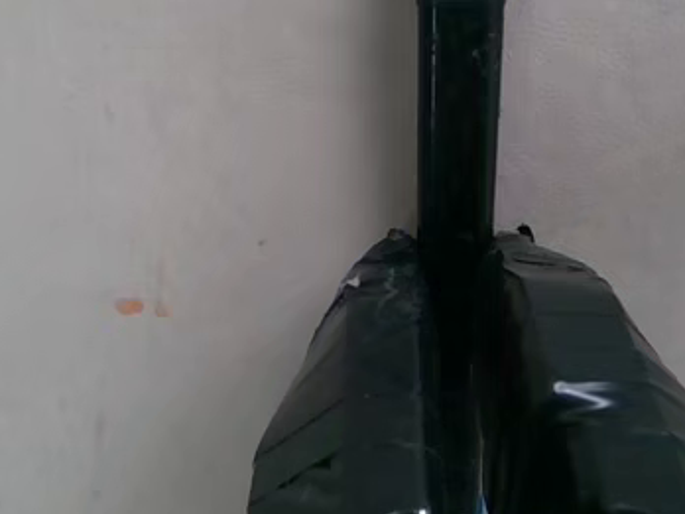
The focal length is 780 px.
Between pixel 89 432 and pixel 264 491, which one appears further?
pixel 89 432

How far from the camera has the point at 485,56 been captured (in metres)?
0.082

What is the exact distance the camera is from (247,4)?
0.089m

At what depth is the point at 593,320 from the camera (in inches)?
2.86

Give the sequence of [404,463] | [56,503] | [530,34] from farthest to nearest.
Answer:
[56,503] > [530,34] > [404,463]

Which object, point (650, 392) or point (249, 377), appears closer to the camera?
point (650, 392)

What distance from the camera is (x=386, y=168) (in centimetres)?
9.4

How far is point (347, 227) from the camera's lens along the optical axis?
0.320ft

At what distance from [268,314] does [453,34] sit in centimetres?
4.4

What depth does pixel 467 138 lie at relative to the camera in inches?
3.40

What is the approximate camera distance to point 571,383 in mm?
65

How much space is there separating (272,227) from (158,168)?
1.6 cm

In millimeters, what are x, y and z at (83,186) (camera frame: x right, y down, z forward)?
(-33, -9, 100)

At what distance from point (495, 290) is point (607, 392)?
0.069 ft

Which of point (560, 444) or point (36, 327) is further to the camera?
point (36, 327)

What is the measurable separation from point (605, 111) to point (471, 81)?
2.1 cm

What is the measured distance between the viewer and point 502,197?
9.9cm

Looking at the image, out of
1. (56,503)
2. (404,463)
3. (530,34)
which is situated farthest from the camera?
(56,503)

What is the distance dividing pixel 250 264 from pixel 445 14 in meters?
0.041

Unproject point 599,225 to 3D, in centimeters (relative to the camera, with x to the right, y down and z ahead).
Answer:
(3.3, -0.4, 9.8)

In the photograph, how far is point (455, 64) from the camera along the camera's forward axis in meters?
0.082

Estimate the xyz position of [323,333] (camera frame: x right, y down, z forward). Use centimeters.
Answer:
(-0.2, 0.8, 8.1)

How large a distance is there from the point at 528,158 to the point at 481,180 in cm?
1.1
